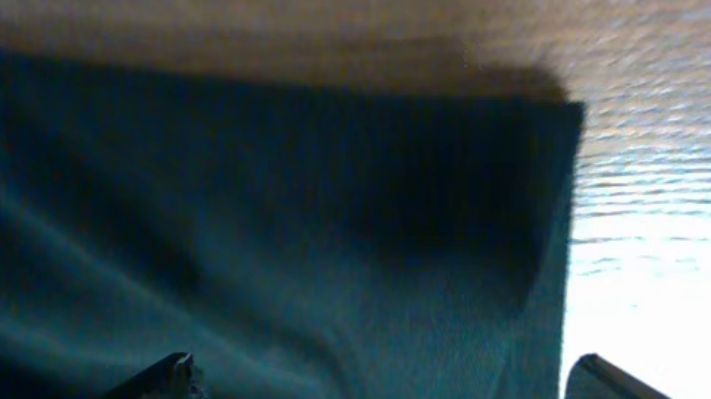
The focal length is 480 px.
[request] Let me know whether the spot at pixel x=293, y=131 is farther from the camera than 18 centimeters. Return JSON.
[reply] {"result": false}
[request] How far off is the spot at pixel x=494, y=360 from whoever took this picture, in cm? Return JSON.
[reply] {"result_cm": 13.0}
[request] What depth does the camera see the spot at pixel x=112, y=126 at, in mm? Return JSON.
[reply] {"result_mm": 136}
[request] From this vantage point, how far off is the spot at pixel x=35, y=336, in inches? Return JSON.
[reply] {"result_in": 6.4}
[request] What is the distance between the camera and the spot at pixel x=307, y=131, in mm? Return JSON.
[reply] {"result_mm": 123}
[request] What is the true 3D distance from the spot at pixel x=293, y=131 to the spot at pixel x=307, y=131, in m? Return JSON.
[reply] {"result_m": 0.004}
